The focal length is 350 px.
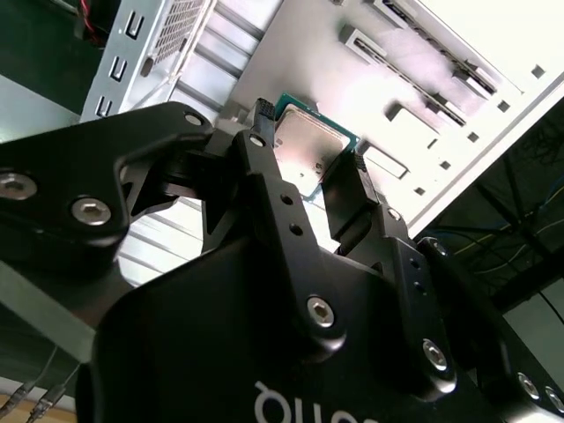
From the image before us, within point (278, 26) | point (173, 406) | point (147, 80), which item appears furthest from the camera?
point (278, 26)

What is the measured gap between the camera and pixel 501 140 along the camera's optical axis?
1.227 feet

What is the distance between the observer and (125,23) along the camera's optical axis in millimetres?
155

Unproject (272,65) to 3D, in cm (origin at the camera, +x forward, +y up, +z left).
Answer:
(32.4, 13.4, 0.7)

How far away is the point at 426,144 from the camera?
0.361 meters

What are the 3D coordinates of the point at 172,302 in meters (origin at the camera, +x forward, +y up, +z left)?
(0.063, -0.017, 0.019)

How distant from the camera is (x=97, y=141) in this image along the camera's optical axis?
81 millimetres

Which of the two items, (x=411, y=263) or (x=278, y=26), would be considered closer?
(x=411, y=263)

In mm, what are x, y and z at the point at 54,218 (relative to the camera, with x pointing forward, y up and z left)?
(61, -2, 40)

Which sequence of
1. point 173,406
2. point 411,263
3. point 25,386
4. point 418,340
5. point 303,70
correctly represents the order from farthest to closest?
point 25,386, point 303,70, point 411,263, point 418,340, point 173,406

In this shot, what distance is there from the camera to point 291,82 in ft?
1.092

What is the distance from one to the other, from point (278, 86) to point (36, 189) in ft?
0.977

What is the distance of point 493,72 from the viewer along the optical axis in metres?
0.334

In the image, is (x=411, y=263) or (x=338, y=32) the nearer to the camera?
(x=411, y=263)

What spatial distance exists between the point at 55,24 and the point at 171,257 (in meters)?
0.279

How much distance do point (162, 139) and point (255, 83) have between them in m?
0.260

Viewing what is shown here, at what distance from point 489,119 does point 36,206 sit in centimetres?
40.9

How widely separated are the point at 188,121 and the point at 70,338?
0.225 ft

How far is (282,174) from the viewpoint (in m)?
0.158

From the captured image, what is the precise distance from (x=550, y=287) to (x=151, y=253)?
132.3cm

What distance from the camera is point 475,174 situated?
15.63 inches

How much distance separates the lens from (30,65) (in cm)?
30.0
